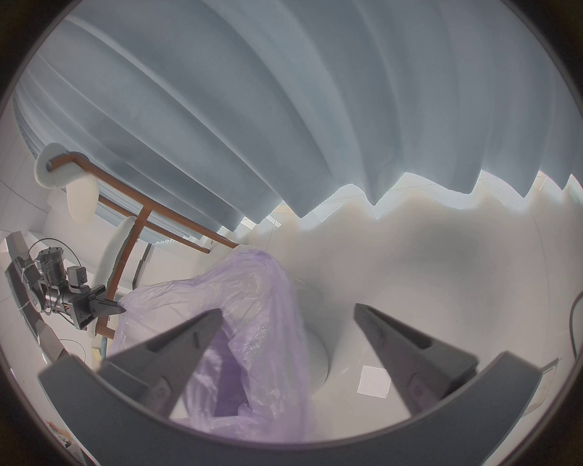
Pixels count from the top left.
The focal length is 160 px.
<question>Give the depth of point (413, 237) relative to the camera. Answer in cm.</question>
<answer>29</answer>
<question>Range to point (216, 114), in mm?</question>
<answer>223</answer>
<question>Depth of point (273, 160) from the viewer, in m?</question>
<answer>0.32</answer>
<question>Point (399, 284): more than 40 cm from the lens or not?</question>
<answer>no</answer>
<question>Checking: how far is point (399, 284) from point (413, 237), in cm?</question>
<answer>11</answer>
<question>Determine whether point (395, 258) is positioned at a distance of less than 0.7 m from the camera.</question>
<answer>yes</answer>
